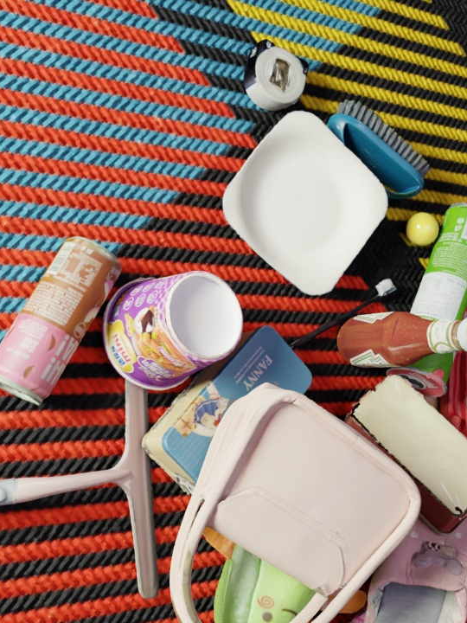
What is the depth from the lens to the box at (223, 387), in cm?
79.7
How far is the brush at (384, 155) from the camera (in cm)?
92.9
